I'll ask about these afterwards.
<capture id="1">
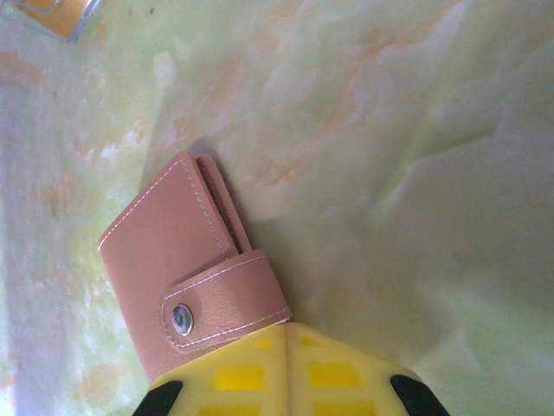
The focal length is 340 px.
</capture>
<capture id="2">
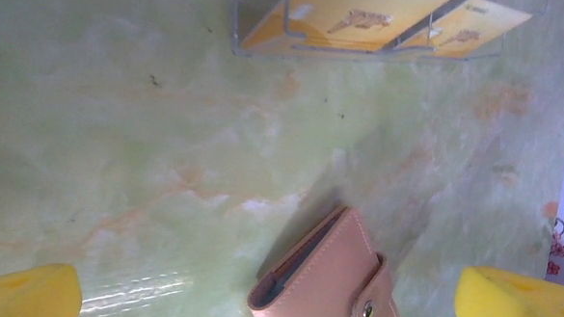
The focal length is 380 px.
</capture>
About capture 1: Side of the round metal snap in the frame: left.
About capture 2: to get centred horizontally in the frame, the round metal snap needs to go left.
